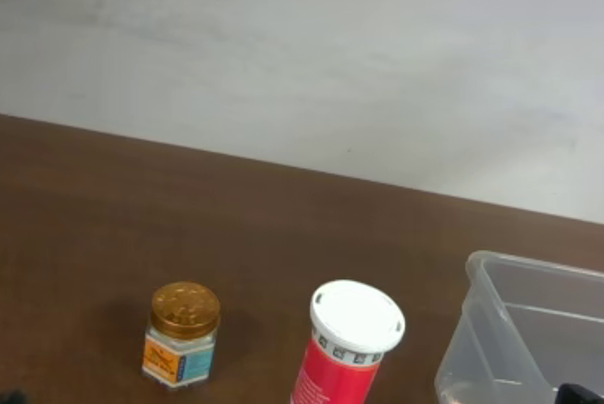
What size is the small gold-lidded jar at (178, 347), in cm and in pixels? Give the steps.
Real span: about 6.1 cm
Opposite edges: (172, 387), (190, 284)
Span in pixels = sqrt((190 - 172)^2 + (387 - 284)^2) = 105 px
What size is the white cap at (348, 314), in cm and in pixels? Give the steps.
Real span: about 3.2 cm
Opposite edges: (312, 302), (402, 332)
Span in pixels = sqrt((402 - 312)^2 + (332 - 302)^2) = 95 px
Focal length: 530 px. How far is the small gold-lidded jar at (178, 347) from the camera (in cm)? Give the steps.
Depth = focal length * real span / span in pixels = 530 * 6.1 / 105 = 30.8 cm
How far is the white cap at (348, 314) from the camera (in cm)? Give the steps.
Depth = focal length * real span / span in pixels = 530 * 3.2 / 95 = 17.9 cm
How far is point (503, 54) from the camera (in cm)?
58.8
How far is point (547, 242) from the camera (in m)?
0.619
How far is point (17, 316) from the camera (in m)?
0.337
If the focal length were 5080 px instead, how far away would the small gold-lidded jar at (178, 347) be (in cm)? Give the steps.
Depth = focal length * real span / span in pixels = 5080 * 6.1 / 105 = 295.1 cm
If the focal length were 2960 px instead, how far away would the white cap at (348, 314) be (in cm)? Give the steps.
Depth = focal length * real span / span in pixels = 2960 * 3.2 / 95 = 99.7 cm
